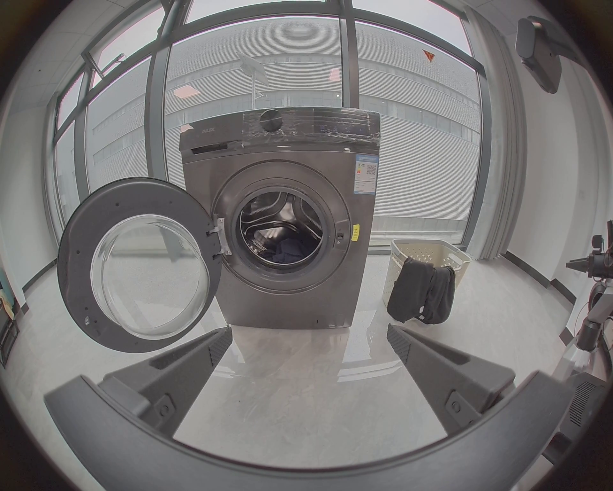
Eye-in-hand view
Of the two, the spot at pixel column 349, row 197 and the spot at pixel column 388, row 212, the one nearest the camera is the spot at pixel column 349, row 197.
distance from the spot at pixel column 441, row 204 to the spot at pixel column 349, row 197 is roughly 56.1 inches
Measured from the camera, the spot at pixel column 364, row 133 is 14.6 inches away.
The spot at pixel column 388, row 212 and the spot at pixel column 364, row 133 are 41.7 inches apart.
